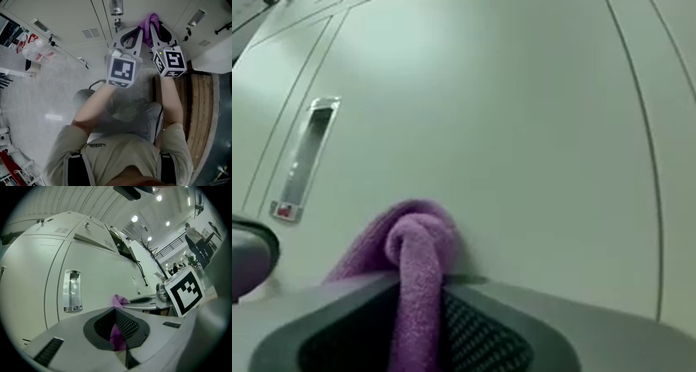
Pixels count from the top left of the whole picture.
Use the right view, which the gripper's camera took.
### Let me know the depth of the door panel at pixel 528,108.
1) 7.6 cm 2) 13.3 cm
2

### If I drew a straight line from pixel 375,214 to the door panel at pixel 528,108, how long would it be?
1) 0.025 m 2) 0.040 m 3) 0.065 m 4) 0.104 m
4

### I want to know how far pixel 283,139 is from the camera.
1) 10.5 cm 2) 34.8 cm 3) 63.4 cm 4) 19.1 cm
4

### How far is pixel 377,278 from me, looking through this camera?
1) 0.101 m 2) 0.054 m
1

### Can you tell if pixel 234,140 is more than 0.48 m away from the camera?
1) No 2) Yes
1

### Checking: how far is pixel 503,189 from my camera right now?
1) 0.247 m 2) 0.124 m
2

